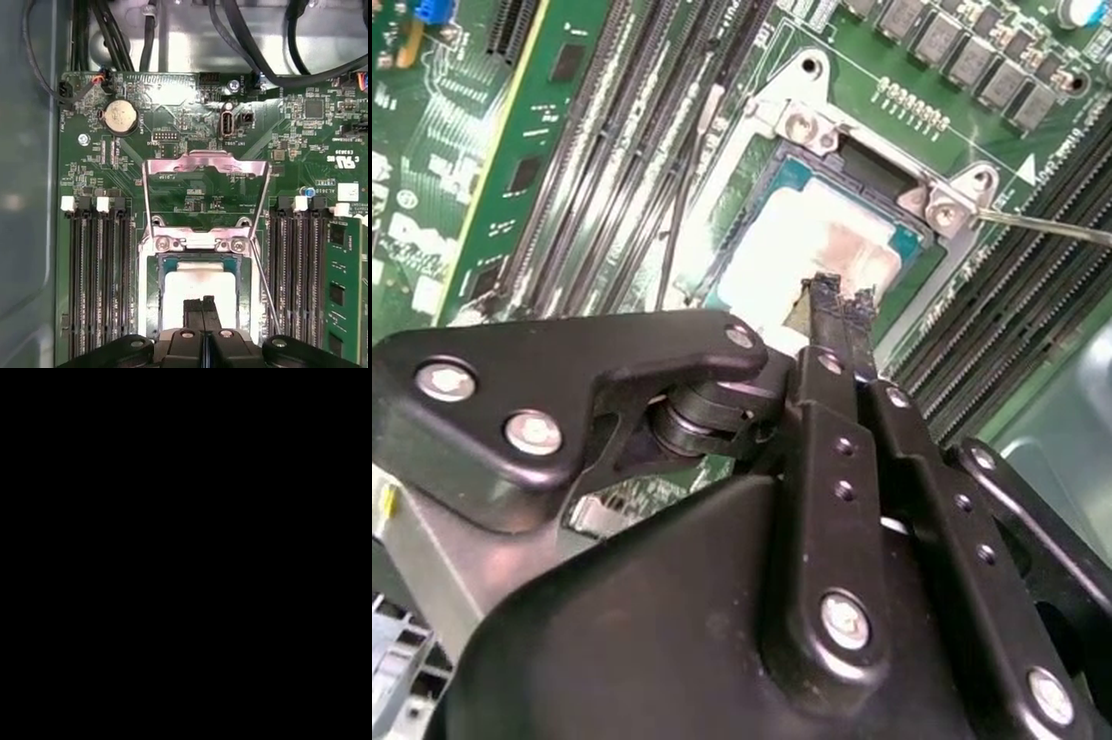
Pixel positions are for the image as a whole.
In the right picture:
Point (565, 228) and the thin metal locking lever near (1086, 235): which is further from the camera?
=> point (565, 228)
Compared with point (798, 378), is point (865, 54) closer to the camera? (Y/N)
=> N.
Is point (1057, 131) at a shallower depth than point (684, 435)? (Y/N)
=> N.
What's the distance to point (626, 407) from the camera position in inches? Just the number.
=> 3.8
